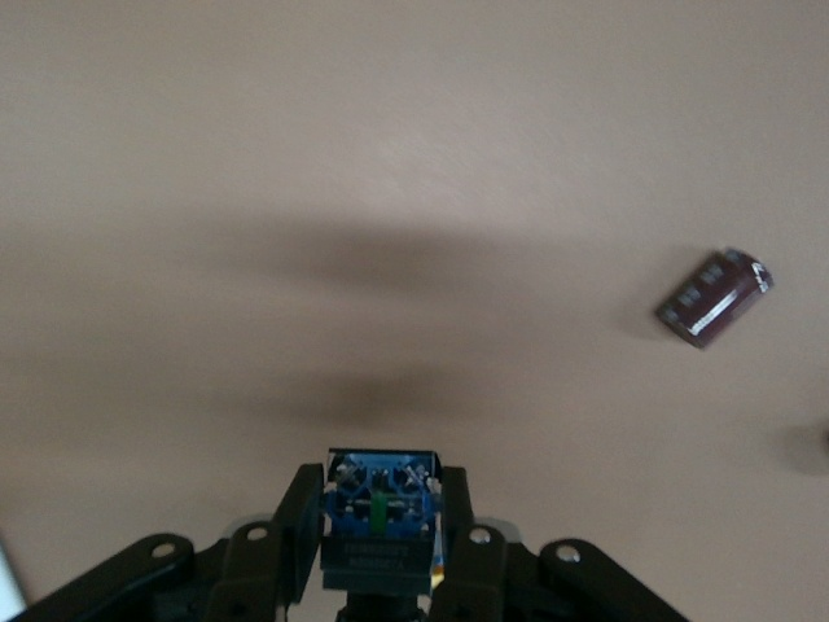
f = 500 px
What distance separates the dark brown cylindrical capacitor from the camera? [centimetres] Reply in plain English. I'd say 26.1 centimetres.
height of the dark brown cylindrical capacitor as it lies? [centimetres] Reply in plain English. I'd say 2.6 centimetres.
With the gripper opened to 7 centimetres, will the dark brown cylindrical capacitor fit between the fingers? yes
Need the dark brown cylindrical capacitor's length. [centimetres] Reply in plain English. Best guess, 5.4 centimetres.
